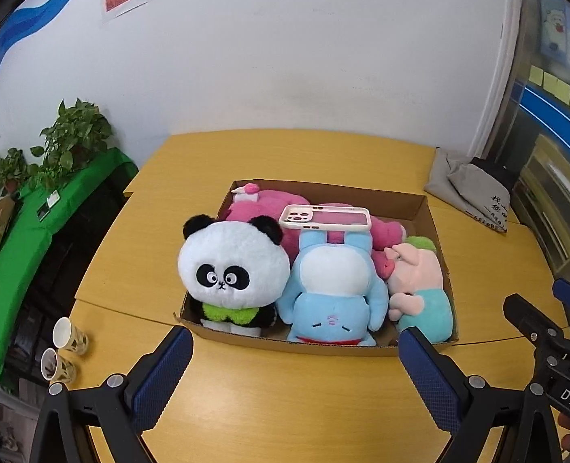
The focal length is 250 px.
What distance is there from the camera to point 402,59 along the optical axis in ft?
2.11

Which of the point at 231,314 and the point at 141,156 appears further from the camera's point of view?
the point at 141,156

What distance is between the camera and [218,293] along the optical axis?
0.33 metres

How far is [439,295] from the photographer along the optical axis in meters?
0.32

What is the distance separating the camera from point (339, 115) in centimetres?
86.1

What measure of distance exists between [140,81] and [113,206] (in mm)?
761

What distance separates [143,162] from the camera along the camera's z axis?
1.11 meters

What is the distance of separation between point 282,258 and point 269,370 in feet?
0.63

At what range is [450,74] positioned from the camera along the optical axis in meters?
0.63

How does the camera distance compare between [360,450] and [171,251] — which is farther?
[171,251]

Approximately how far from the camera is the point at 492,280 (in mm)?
447

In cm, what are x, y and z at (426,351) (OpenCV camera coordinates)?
(5.9, 4.9, 8.2)

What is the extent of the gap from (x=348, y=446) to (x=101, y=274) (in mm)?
659

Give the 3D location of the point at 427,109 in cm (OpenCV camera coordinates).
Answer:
(53.6, -48.7, 76.1)

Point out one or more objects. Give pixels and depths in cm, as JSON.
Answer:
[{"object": "shallow brown cardboard box", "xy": [323, 346], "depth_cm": 32.1}, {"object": "bare yellow wooden tabletop", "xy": [299, 421], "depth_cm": 30.3}, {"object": "large magenta plush", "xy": [271, 209], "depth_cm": 44.4}, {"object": "teal outfit", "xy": [432, 315], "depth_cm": 30.7}, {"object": "green bow", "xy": [230, 315], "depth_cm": 35.1}, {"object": "white-rimmed pink phone case", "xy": [325, 219], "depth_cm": 42.1}]

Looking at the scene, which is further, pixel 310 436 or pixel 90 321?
pixel 90 321

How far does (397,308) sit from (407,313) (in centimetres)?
2.0

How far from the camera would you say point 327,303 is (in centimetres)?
33.0
